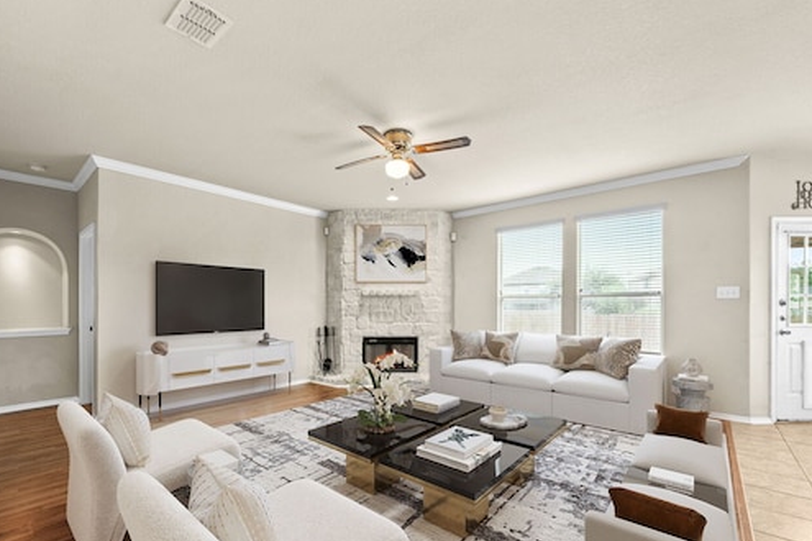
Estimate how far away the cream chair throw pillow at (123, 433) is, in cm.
209.6
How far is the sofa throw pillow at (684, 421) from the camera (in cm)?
255.9
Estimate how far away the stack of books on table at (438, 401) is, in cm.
331.6
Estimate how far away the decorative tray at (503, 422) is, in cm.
286.9
